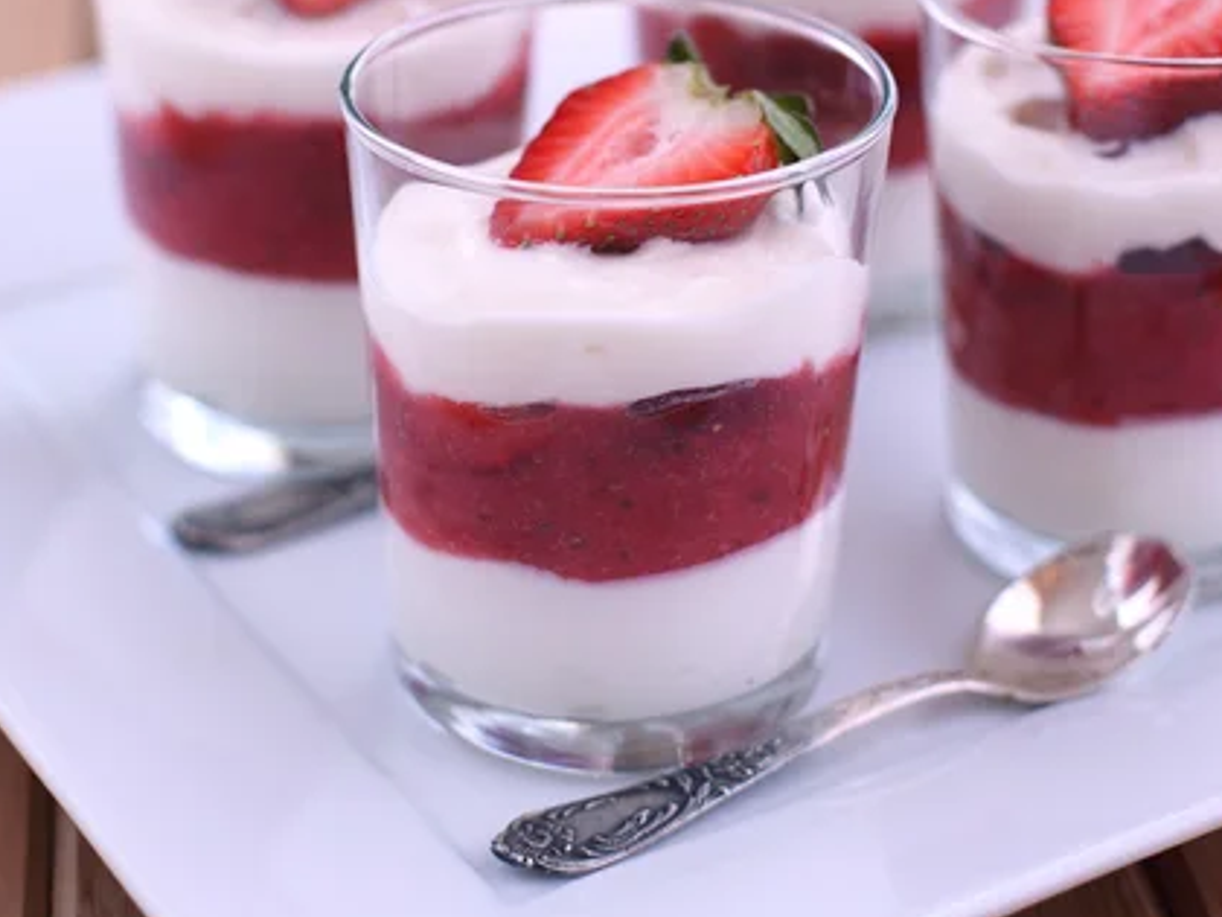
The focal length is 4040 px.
Question: Give me a length estimate for the strawberry half garnish at pixel (653,155).
Answer: ~3.9 cm

Question: Distance between the strawberry half garnish at pixel (653,155) and the clear glass tumbler at pixel (606,403) please
Answer: ~3.3 cm

Question: Tell me the distance from the viewpoint to the glass rim at pixel (621,196).
Answer: ~46.8 cm

